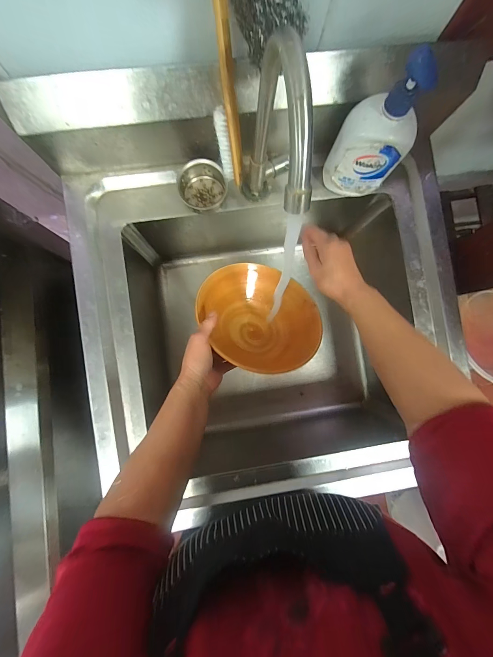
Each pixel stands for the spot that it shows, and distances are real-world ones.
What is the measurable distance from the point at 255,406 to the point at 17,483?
476 millimetres

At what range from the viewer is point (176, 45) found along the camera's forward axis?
0.333 m

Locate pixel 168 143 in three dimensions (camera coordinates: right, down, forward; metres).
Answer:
(-0.112, -0.265, 0.414)

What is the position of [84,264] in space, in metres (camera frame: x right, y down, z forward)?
(-0.244, -0.097, 0.435)

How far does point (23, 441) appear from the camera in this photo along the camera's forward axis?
55.1 cm

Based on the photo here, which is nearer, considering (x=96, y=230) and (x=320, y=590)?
(x=320, y=590)

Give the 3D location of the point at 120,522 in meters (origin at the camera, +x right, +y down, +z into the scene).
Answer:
(-0.124, 0.190, 0.283)

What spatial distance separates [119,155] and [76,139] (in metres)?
0.054

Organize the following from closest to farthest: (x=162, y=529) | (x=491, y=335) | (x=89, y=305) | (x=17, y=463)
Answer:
(x=162, y=529) → (x=89, y=305) → (x=17, y=463) → (x=491, y=335)

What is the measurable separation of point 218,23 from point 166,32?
0.103 metres

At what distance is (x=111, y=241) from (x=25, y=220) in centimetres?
23.6

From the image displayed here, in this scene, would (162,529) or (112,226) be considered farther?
(112,226)

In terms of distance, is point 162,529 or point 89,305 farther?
point 89,305

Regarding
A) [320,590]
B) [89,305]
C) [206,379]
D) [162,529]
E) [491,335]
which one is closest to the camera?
[320,590]

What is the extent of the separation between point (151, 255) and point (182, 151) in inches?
8.17

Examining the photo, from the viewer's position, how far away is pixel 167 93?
34.4 cm

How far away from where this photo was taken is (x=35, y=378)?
57.8 centimetres

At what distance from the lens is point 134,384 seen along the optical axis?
0.439 metres

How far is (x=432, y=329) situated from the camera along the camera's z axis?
0.469 metres

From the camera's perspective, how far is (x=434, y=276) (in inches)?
18.33

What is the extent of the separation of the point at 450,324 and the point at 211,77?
48.3cm

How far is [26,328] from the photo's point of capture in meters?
0.587

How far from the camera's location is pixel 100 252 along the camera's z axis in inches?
17.27
